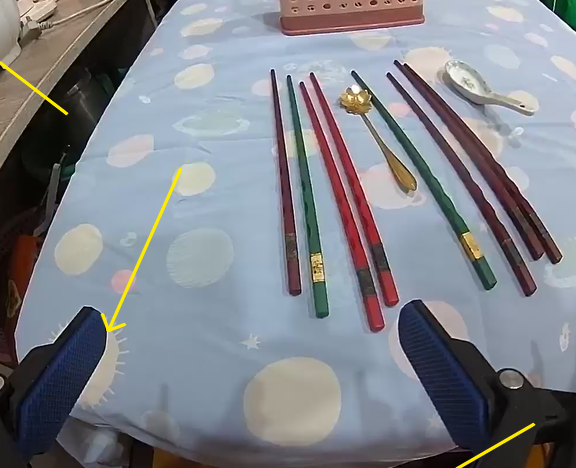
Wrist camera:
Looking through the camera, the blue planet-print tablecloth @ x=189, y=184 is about 271 mm away.
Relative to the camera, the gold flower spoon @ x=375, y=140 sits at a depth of 275 mm.
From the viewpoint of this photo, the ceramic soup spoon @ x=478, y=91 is 291 mm away.
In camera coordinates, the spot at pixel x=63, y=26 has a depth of 382 mm.
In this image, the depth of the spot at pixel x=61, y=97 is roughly 503 mm.
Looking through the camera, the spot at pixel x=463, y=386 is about 75 mm away.
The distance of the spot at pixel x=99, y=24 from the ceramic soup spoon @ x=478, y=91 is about 478 mm.
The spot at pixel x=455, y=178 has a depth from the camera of 246 mm.
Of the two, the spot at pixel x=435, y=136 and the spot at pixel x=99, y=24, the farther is the spot at pixel x=99, y=24.
